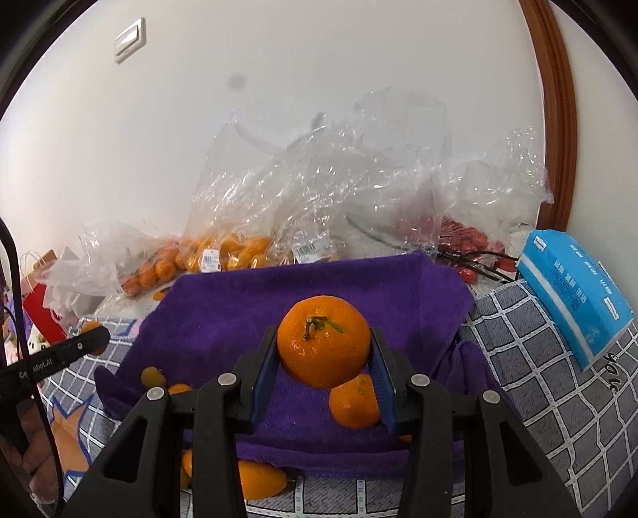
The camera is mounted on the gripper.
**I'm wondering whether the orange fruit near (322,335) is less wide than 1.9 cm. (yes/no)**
No

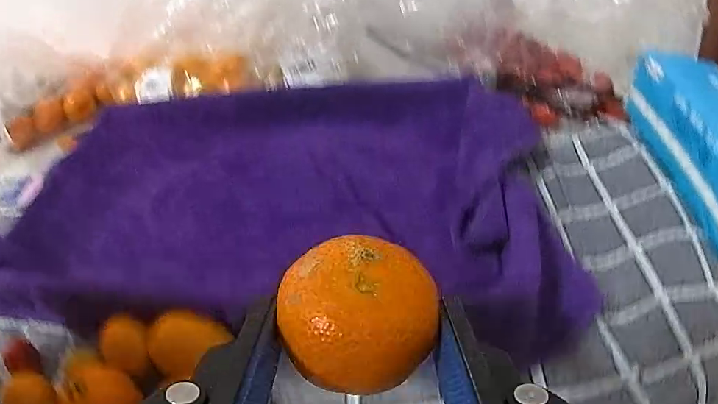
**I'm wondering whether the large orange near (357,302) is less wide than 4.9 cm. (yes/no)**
Yes

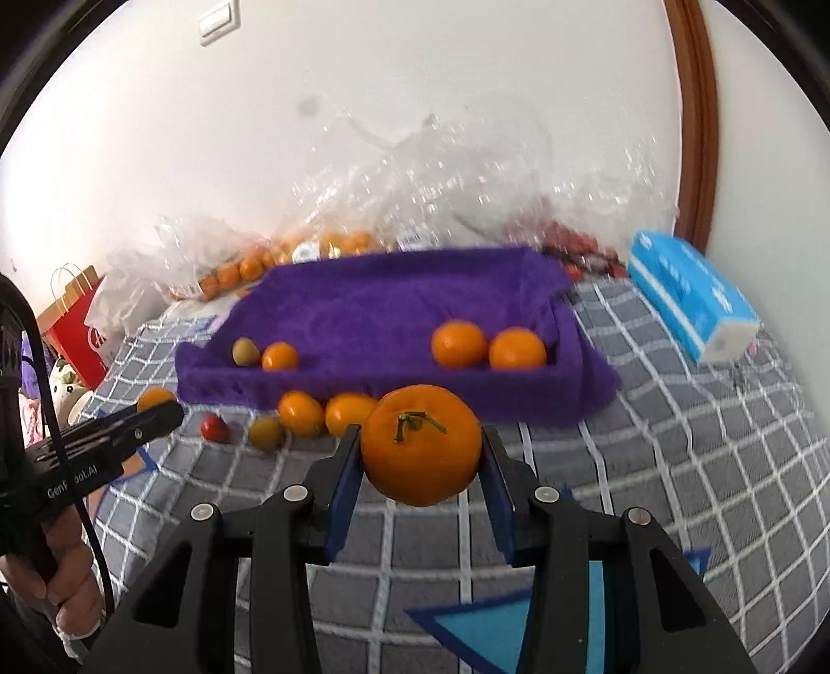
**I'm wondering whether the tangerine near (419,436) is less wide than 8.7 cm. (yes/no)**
Yes

